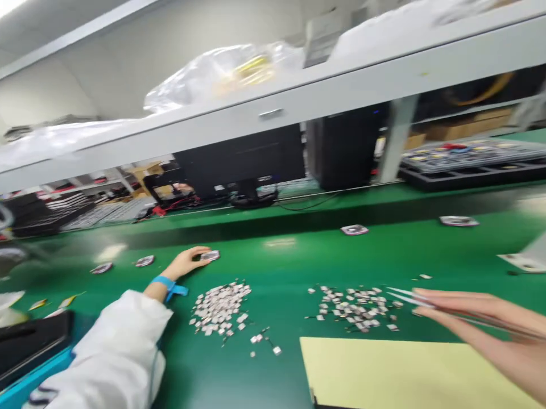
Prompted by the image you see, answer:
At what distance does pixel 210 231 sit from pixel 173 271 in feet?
0.813

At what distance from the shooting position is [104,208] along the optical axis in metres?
0.890

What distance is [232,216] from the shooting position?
63.7 centimetres

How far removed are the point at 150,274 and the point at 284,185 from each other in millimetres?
673

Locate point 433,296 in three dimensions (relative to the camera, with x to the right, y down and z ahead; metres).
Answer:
(0.152, 0.120, 0.210)

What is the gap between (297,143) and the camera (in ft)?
2.093

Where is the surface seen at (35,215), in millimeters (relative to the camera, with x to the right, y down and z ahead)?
(-1512, 94, 815)

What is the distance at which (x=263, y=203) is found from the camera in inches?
27.98

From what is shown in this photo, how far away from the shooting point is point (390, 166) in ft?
2.248

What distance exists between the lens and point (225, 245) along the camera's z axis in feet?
1.760

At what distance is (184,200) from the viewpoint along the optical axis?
73.6 cm

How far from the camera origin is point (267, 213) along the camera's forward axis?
634mm

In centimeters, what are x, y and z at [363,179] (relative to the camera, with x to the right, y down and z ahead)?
(30.3, -11.2, 71.0)

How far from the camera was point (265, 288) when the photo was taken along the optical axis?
0.357m

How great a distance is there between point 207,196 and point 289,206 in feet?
1.154
